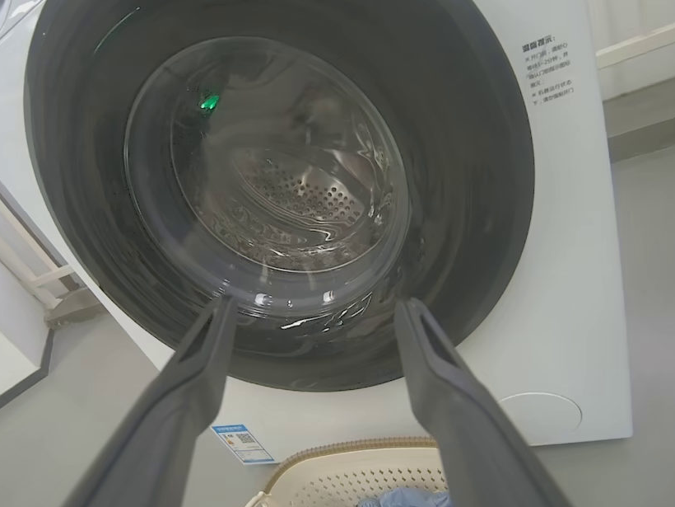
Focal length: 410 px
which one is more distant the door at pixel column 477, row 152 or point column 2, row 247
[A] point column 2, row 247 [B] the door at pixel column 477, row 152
A
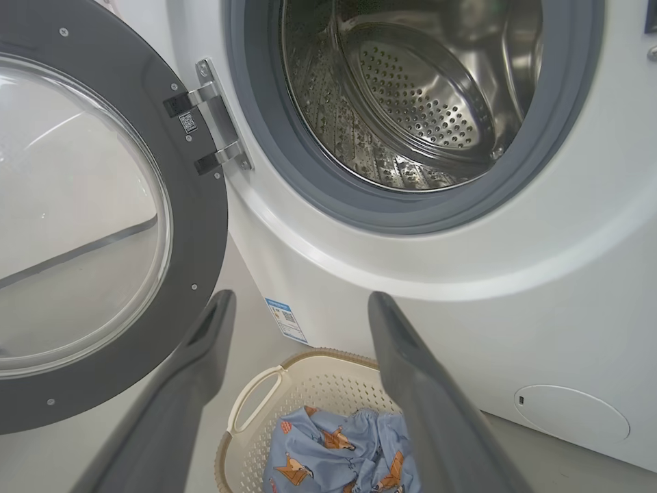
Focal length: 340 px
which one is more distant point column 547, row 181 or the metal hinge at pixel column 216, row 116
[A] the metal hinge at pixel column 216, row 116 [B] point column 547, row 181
A
